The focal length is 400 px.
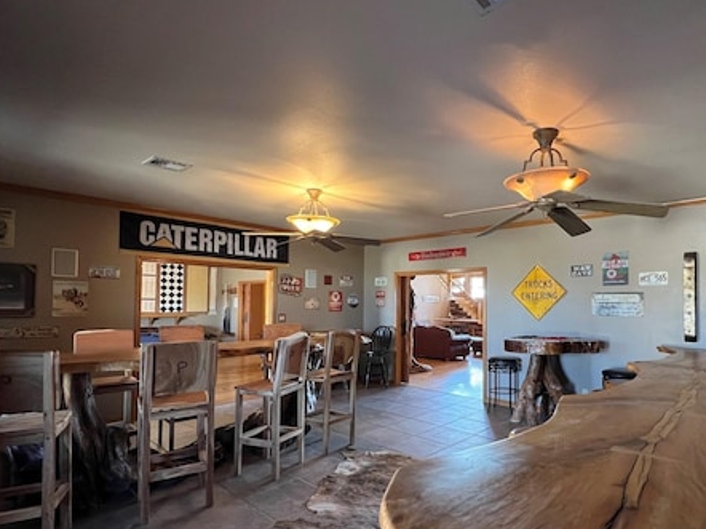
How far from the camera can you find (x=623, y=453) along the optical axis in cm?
96

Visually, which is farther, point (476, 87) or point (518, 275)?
point (518, 275)

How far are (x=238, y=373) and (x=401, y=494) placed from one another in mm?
7923

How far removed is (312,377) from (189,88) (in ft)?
8.14

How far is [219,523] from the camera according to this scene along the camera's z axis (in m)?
2.49

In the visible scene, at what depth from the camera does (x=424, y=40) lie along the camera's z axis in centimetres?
180

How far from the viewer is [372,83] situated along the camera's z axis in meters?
2.19

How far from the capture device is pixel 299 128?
9.13 ft

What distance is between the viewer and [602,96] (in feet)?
6.81

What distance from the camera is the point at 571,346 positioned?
420 cm

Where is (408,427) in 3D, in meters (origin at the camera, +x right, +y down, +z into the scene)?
(0.64, 1.82, 4.31)

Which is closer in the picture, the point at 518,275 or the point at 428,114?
the point at 428,114

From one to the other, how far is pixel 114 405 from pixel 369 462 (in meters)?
3.27

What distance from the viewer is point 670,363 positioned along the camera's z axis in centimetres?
254

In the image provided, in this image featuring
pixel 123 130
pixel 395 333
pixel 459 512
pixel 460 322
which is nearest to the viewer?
pixel 459 512

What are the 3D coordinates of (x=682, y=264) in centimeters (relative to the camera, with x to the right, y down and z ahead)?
(361, 0, 389)

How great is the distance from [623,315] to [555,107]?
3.26 m

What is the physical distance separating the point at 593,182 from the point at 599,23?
2.39 meters

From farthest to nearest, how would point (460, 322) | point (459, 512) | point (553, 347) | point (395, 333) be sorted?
1. point (460, 322)
2. point (395, 333)
3. point (553, 347)
4. point (459, 512)

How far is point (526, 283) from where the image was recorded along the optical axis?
17.1 ft

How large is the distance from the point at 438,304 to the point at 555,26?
12153 millimetres

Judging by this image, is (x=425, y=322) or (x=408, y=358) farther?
(x=425, y=322)

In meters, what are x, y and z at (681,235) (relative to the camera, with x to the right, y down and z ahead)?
(3.62, -0.32, 3.94)
